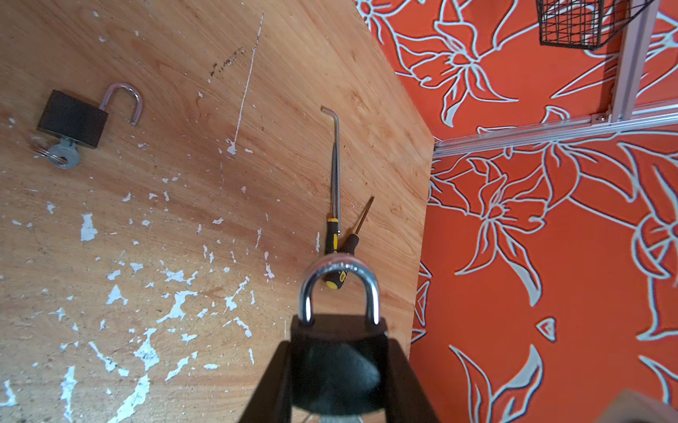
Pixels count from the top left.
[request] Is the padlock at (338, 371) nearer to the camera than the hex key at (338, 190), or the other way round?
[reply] padlock
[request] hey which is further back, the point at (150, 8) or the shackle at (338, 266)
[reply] point at (150, 8)
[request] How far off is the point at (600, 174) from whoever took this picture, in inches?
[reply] 23.3
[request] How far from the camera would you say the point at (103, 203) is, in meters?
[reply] 0.211
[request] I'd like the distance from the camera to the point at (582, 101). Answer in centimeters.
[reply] 59.3
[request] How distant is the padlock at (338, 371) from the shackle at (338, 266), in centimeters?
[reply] 3.0
